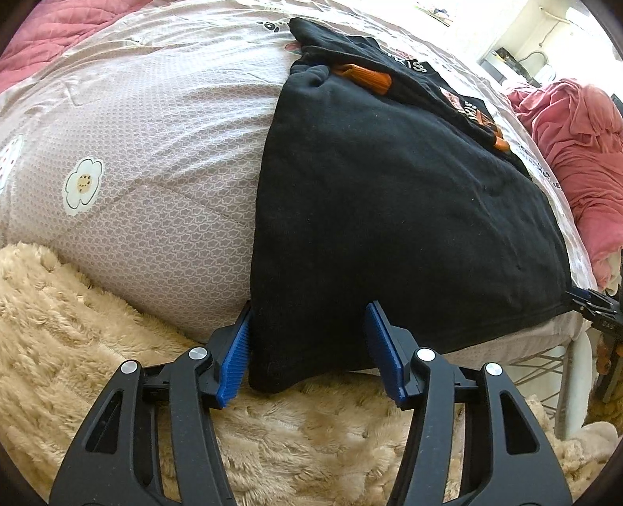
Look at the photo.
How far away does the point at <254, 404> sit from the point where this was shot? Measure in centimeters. approximately 9.7 centimeters
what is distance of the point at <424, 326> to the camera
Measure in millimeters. approximately 119 millimeters
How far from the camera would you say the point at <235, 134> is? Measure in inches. approximately 4.8 inches
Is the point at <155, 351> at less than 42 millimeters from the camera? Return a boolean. false
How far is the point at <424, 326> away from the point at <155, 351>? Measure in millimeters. approximately 137 millimeters
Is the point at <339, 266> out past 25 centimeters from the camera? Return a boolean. false
